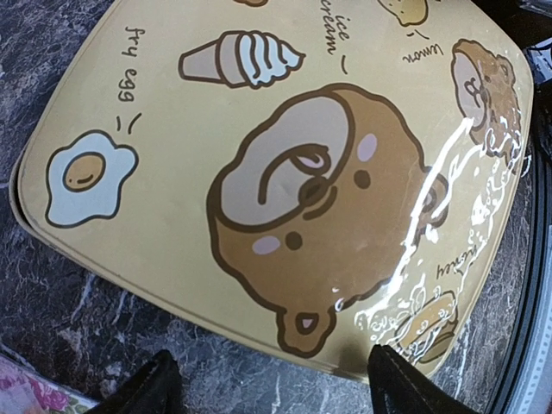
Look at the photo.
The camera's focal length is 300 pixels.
Input: Estimate the distance from the camera to the spot at pixel x=201, y=63. Report lengths in metres.
Output: 0.098 m
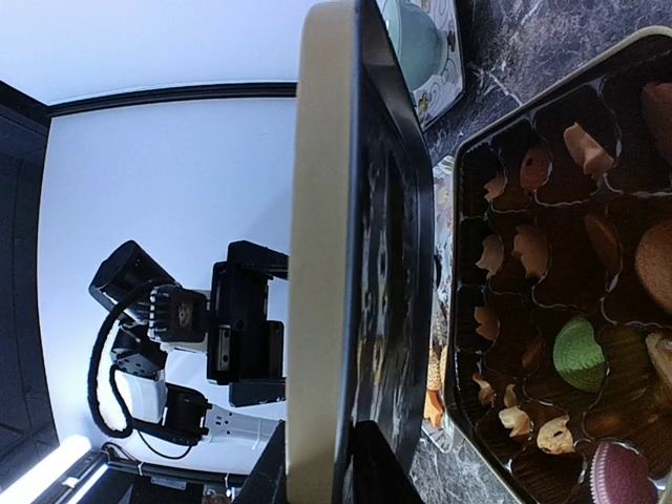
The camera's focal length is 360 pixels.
Input: Estimate the distance from the camera to the spot at pixel x=104, y=28. Report lengths in metres.
Output: 0.499 m
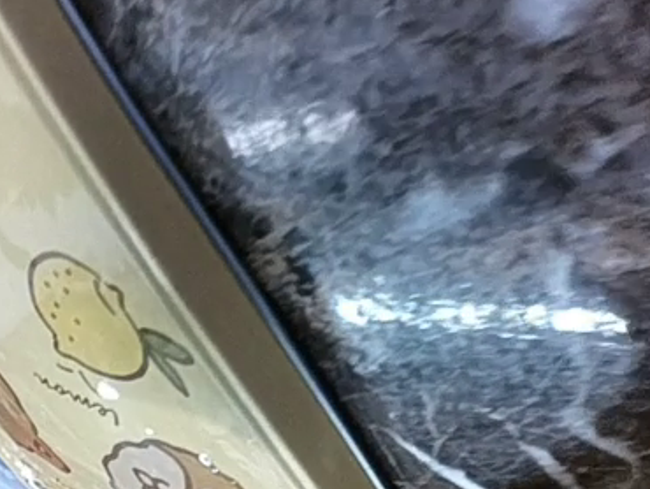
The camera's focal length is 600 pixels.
Input: Estimate the distance from the camera to the spot at pixel x=109, y=124. Report lengths in metres.
Output: 0.076 m
